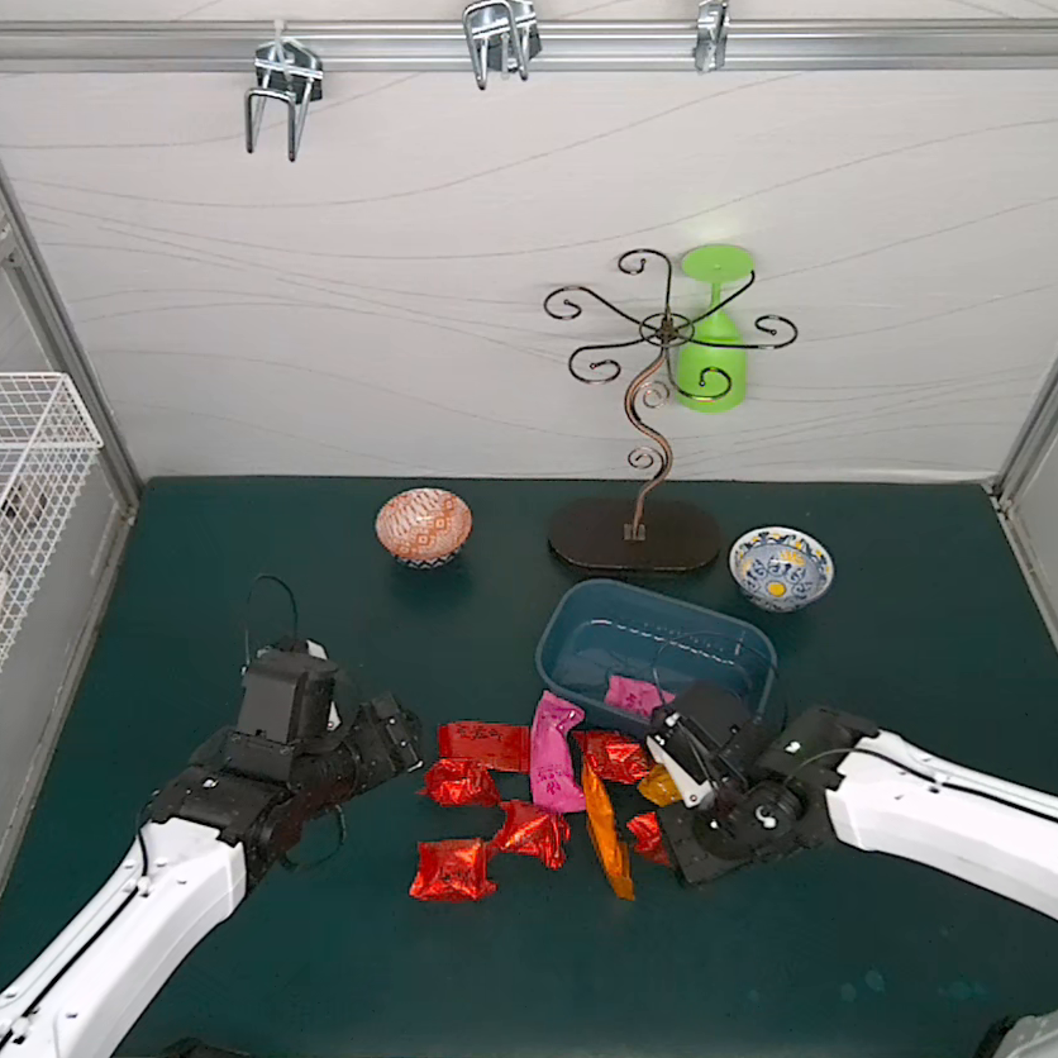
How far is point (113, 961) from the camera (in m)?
0.483
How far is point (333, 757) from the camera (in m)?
0.725
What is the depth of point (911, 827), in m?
0.544
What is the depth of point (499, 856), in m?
0.891
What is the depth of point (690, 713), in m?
0.672
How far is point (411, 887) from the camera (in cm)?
88.0
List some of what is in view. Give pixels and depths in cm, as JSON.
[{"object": "orange and blue patterned bowl", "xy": [423, 525], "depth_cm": 117.7}, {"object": "copper mug tree stand", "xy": [633, 534], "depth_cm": 117.1}, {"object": "blue yellow patterned small bowl", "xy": [789, 568], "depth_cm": 113.5}]
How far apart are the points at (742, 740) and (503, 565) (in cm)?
54.6
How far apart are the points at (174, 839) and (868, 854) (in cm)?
43.0
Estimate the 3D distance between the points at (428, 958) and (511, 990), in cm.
8.2
